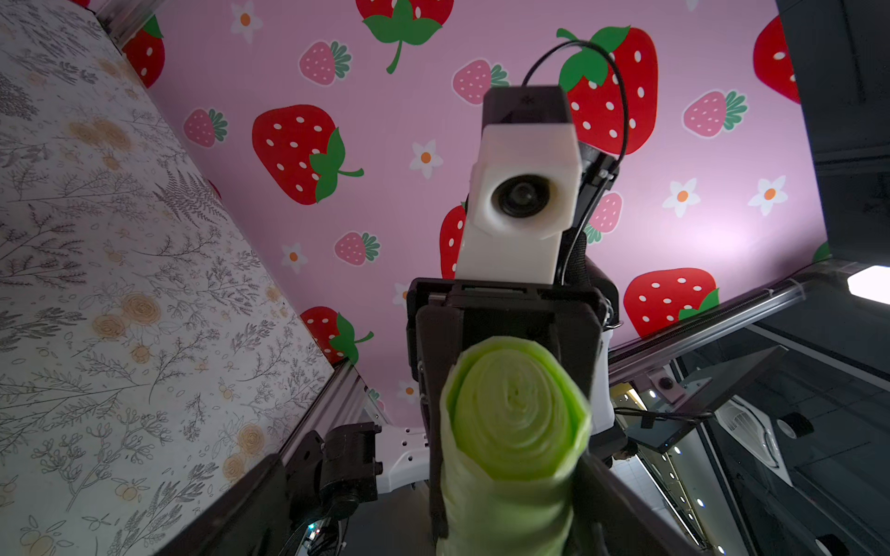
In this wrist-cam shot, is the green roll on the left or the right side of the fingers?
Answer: right
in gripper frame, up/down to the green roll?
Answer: 0.8 inches up
